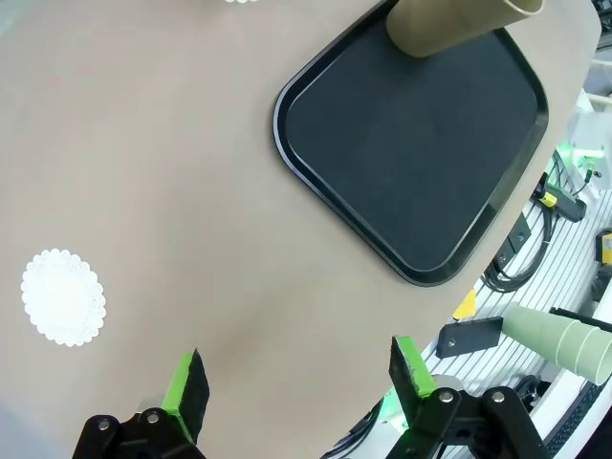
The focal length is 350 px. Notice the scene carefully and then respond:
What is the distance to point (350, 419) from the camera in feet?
1.181

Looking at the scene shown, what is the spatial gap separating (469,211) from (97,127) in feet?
1.292

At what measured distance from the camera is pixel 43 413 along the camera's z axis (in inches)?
10.60

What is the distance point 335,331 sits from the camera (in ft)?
1.119

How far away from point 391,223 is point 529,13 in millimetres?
235

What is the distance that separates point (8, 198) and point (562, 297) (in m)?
1.003

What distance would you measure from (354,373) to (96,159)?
0.334 m

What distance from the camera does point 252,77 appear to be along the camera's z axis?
29.2 cm

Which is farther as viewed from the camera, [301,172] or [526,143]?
[526,143]

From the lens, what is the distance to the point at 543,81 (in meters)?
0.387

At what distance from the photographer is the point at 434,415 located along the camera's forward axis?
8.6 cm

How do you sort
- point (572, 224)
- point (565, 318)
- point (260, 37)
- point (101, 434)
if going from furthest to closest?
1. point (572, 224)
2. point (565, 318)
3. point (260, 37)
4. point (101, 434)

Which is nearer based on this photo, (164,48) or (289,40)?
(164,48)

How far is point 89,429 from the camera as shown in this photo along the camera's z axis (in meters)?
0.074

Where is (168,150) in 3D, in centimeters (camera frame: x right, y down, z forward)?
(-11.7, -7.2, 28.1)

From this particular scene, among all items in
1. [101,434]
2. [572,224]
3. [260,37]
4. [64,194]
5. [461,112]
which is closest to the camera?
[101,434]

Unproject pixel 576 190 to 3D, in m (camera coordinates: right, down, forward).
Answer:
(0.624, -0.098, 0.614)

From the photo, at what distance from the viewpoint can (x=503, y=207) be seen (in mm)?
385

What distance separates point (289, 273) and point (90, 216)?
0.192m

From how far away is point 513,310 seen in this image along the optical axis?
0.582m

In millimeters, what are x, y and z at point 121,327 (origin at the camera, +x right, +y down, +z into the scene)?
(-170, 88, 287)

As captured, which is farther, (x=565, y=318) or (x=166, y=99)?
(x=565, y=318)

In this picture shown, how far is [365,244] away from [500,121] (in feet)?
0.775
